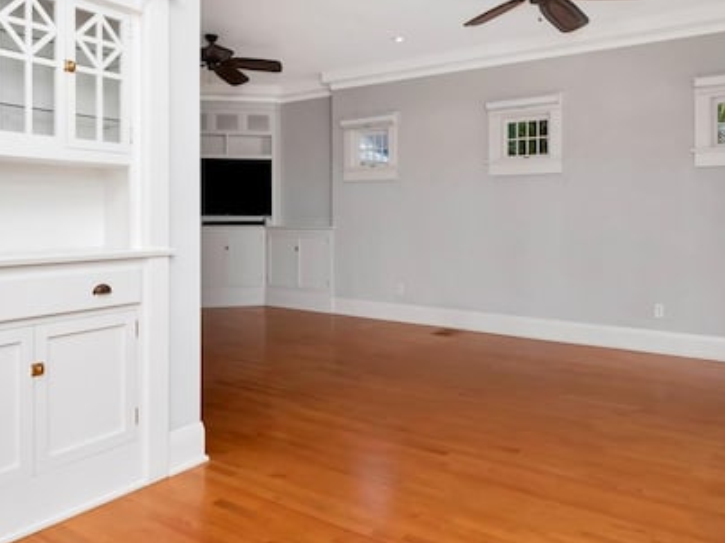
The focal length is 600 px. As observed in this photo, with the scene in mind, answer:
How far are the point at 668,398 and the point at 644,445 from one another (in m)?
0.94

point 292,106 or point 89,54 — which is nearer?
point 89,54

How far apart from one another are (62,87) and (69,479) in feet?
5.22

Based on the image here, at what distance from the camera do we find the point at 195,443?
2.98 meters

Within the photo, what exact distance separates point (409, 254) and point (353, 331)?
113 cm

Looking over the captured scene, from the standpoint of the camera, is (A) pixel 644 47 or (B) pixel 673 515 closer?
(B) pixel 673 515

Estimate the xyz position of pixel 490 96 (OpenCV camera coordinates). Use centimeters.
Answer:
(131, -180, 596)

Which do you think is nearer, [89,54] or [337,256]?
[89,54]

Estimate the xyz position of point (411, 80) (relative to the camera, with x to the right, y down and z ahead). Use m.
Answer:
(0.54, -2.15, 6.52)

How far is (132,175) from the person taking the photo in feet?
8.83

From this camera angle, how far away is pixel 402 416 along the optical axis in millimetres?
3693

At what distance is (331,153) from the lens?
7.40m

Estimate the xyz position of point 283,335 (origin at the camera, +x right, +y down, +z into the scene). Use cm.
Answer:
(-80, 63, 611)

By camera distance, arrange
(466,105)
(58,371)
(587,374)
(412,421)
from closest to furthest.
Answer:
(58,371), (412,421), (587,374), (466,105)

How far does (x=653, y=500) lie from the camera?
2.58 m

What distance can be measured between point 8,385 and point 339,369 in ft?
9.13

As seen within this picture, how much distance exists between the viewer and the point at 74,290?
247cm

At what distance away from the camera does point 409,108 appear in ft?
21.5

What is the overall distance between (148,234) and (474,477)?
1864 mm

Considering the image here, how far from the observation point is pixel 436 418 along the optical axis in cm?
366

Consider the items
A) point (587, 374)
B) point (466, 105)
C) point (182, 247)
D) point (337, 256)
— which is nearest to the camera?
point (182, 247)

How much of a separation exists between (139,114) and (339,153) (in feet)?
15.5

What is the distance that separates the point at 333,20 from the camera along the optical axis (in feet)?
16.8
